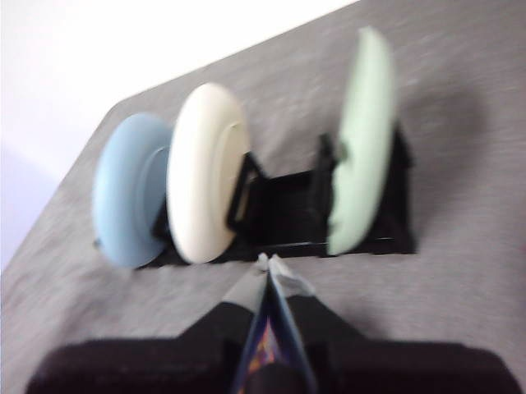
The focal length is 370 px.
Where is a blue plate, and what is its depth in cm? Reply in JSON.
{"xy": [130, 178], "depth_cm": 41.1}
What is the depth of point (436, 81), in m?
0.455
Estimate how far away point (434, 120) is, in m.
0.423
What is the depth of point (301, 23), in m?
0.732
